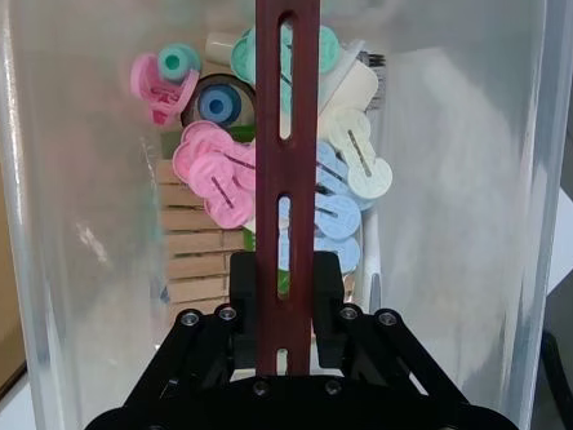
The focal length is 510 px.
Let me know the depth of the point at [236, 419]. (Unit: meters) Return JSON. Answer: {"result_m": 0.113}
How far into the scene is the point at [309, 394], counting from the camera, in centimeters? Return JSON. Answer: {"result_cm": 12.0}
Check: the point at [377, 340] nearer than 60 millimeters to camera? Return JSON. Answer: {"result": false}
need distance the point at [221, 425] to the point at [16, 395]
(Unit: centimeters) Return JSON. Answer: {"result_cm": 36.5}
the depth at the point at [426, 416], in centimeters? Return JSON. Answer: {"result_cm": 11.5}
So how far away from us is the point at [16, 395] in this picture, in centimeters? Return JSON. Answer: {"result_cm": 39.6}
